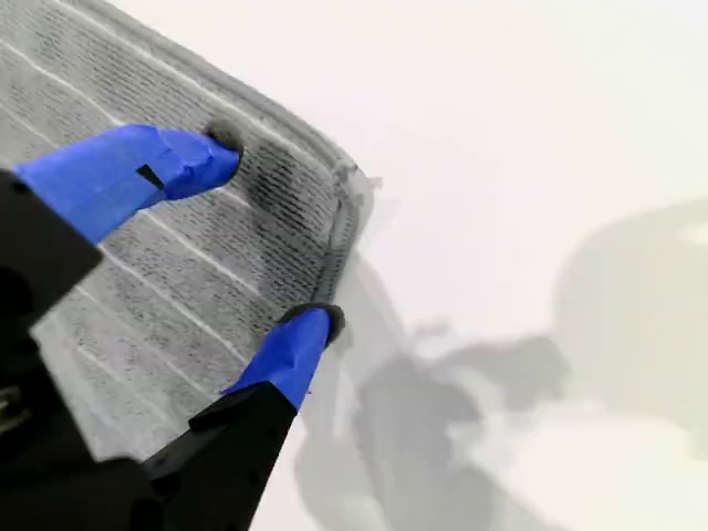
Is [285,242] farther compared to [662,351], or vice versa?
[285,242]

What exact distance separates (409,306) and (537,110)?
6.2 cm

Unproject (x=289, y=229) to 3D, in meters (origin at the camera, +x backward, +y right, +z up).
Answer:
(-0.156, -0.022, 0.011)

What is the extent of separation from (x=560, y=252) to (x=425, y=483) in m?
0.09

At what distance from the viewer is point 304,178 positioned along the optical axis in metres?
0.15

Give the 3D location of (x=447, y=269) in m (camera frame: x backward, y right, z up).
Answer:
(-0.135, 0.024, -0.001)

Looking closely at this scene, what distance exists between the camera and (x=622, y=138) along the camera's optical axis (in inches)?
4.38

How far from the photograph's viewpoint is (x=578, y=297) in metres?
0.12

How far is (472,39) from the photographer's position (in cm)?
11.8

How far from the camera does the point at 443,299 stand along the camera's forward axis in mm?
140

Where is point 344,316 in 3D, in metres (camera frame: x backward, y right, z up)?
(-0.158, -0.004, -0.017)

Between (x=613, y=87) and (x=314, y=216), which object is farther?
(x=314, y=216)

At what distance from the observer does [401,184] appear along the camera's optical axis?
0.14 meters

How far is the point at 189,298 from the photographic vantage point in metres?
0.18

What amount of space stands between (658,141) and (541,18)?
0.04 m

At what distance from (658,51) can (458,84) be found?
0.140ft

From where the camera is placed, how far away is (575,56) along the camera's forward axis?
0.11 m

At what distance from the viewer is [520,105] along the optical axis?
0.390ft

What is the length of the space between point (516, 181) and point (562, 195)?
1.1 cm

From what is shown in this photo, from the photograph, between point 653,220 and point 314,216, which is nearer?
point 653,220

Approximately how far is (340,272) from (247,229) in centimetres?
3.6
